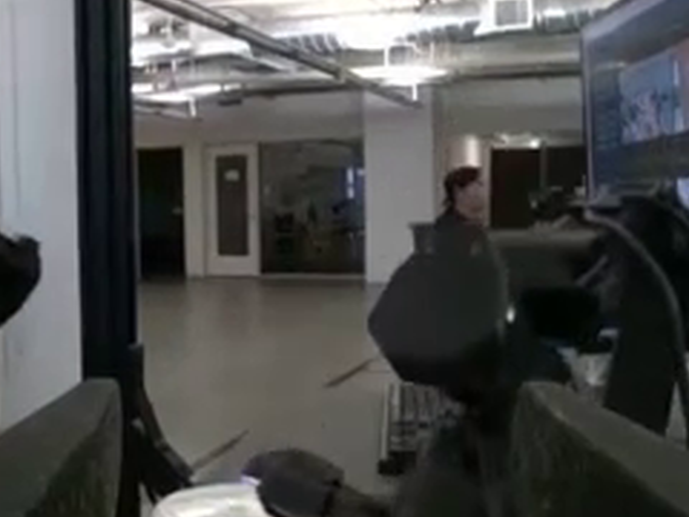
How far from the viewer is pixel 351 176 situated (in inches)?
229.28

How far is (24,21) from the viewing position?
13.837ft

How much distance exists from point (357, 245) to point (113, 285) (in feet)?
16.79

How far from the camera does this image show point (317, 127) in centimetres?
579.3

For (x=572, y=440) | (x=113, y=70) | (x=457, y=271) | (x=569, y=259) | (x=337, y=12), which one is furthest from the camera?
(x=337, y=12)

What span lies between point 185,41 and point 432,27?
4.979ft

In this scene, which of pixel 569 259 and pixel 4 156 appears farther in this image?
pixel 4 156

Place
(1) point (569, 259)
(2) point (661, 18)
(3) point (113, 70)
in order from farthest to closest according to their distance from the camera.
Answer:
(2) point (661, 18), (3) point (113, 70), (1) point (569, 259)

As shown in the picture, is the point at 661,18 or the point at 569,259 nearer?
the point at 569,259

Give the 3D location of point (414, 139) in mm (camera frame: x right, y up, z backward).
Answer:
(408, 729, -5787)

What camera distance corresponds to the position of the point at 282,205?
5797 mm

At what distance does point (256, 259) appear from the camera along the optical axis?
227.53 inches

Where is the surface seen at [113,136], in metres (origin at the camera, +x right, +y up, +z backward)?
(-0.179, 0.094, -0.702)

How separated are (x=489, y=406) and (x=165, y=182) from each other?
5.41 meters

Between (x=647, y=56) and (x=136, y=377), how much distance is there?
33.70 inches

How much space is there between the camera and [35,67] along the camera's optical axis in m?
4.26

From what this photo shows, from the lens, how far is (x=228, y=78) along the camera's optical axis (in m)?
5.64

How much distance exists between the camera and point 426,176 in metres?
5.80

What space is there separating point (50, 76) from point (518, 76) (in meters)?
2.90

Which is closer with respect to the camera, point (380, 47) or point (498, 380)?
point (498, 380)

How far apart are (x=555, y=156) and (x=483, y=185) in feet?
1.53

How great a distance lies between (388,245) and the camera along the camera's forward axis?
5819 millimetres

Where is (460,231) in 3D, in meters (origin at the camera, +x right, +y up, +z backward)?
(0.053, 0.013, -0.451)
